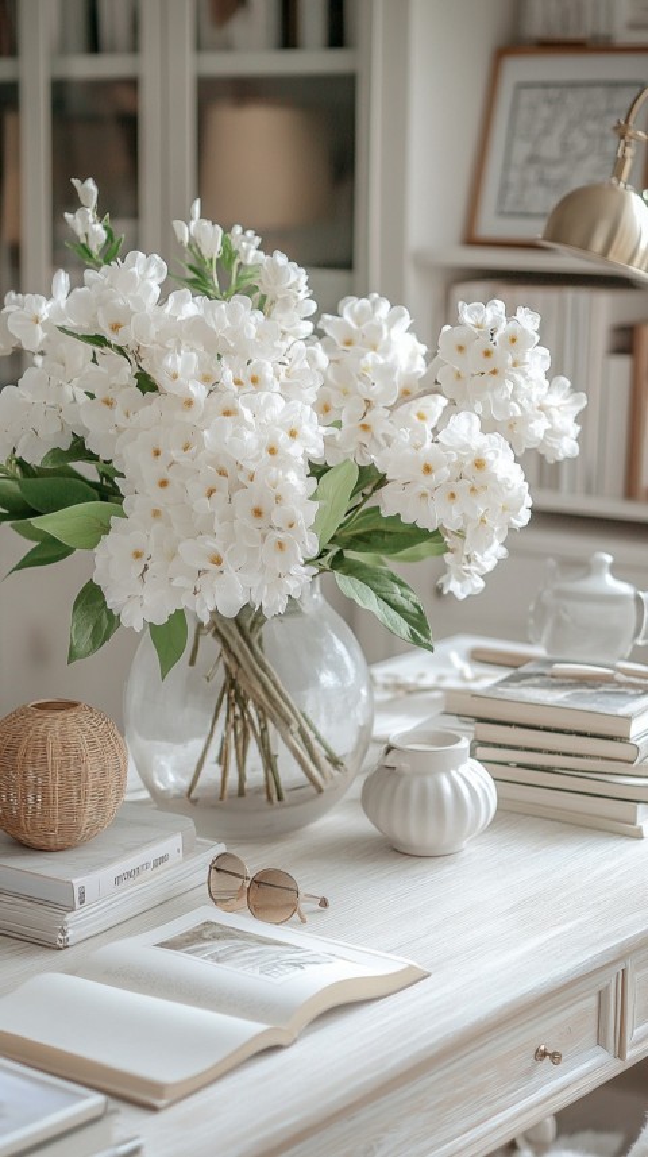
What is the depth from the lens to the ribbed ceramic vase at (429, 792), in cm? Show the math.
Edge pixels: (361, 793), (497, 793)
Real size parallel to the image plane ≈ 14.0 cm
Apparent size = 497 − 361 = 136 px
Focal length ≈ 2440 px
Distance = focal length × real size / apparent size = 2440 × 14.0 / 136 = 251.2 cm
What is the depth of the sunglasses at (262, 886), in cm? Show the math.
Edge pixels: (208, 866), (327, 907)
Real size parallel to the image plane ≈ 12.2 cm
Apparent size = √((327 − 208)² + (907 − 866)²) = 126 px
Distance = focal length × real size / apparent size = 2440 × 12.2 / 126 = 236.3 cm
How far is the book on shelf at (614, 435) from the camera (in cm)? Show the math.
Edge pixels: (619, 354), (610, 498)
Real size parallel to the image plane ≈ 24.5 cm
Apparent size = √((619 − 610)² + (498 − 354)²) = 144 px
Distance = focal length × real size / apparent size = 2440 × 24.5 / 144 = 415.1 cm
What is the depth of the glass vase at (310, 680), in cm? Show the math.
Edge pixels: (310, 586), (310, 824)
Real size parallel to the image plane ≈ 24.8 cm
Apparent size = 824 − 586 = 238 px
Distance = focal length × real size / apparent size = 2440 × 24.8 / 238 = 254.3 cm
